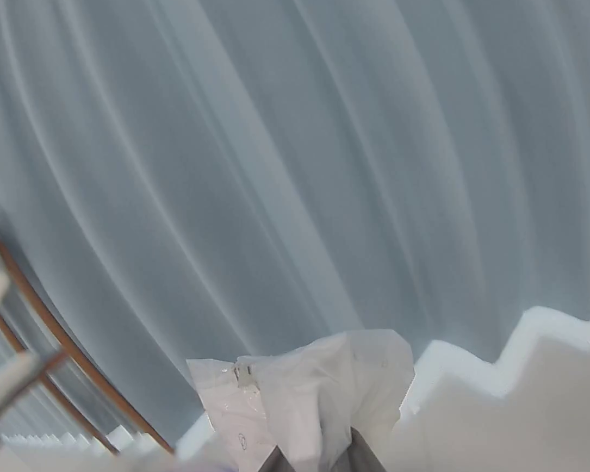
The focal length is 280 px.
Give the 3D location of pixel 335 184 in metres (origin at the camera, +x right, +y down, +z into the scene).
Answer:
(0.056, -0.074, 0.397)

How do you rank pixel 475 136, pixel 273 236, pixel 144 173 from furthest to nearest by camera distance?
pixel 273 236 → pixel 144 173 → pixel 475 136

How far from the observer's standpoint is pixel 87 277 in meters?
0.562

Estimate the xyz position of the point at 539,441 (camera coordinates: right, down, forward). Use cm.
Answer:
(33.3, 26.6, 22.9)

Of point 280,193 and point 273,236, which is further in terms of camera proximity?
point 273,236

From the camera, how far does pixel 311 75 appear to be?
384 mm

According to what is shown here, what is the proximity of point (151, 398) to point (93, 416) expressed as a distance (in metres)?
0.405

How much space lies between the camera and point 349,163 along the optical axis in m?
0.412

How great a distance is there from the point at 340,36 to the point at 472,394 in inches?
23.08

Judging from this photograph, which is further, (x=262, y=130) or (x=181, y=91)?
(x=181, y=91)

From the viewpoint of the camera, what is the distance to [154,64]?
1.361ft

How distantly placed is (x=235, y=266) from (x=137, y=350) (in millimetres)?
385

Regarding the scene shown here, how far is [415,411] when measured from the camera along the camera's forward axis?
398mm

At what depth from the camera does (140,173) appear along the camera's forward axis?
0.398 meters

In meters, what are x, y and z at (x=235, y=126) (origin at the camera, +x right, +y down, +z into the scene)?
(-0.082, -0.151, 0.383)

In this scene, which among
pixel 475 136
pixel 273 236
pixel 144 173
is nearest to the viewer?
pixel 475 136

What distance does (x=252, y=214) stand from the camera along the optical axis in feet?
1.541

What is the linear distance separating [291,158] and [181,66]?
271 millimetres

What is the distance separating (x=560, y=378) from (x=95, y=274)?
3.063ft

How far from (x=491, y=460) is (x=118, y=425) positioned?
1066 mm

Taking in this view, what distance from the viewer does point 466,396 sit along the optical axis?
370mm

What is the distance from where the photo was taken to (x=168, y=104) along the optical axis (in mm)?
421

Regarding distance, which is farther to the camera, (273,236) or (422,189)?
(273,236)
